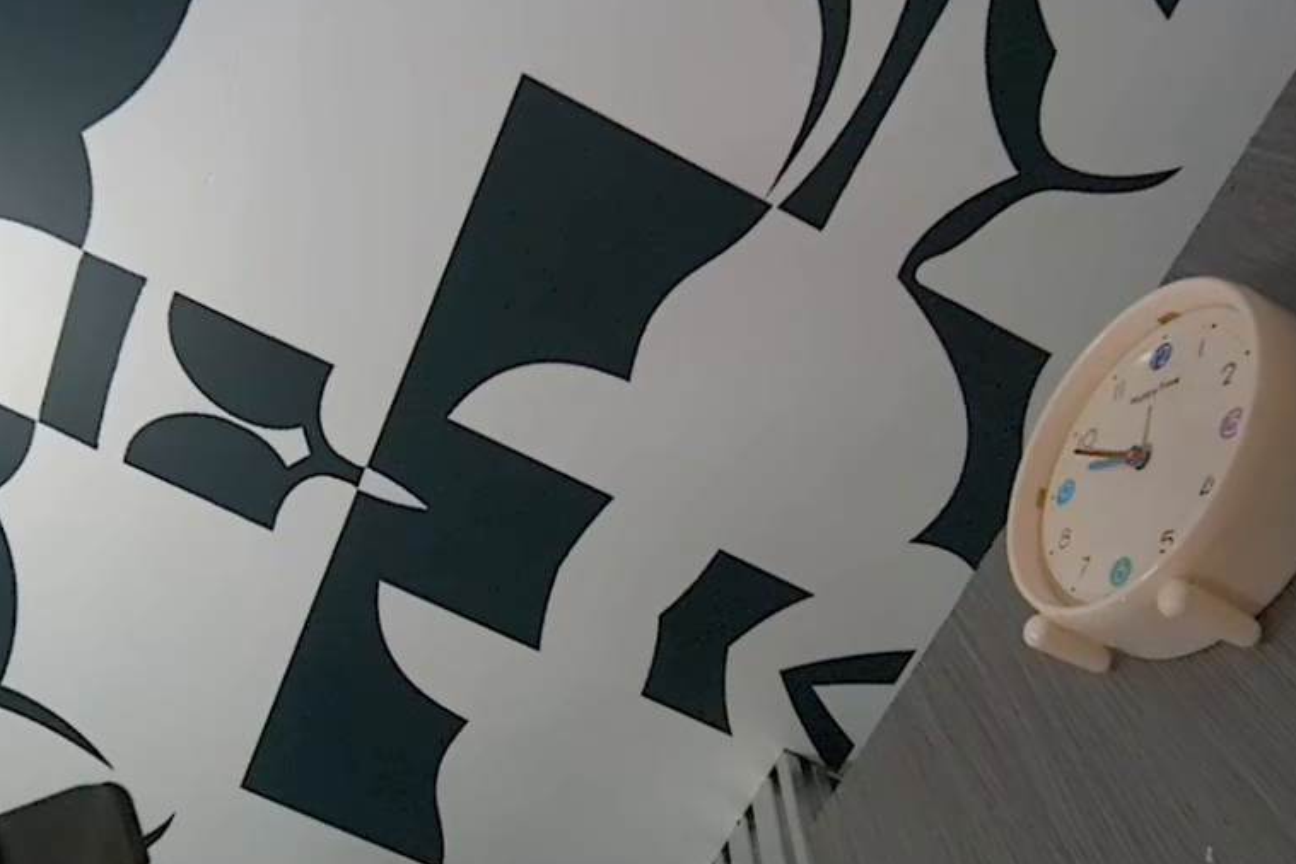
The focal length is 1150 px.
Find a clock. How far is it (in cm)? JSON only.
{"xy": [1175, 461], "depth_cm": 39.3}
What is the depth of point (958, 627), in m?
0.551
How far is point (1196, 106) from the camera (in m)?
0.542
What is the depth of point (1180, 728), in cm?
38.5
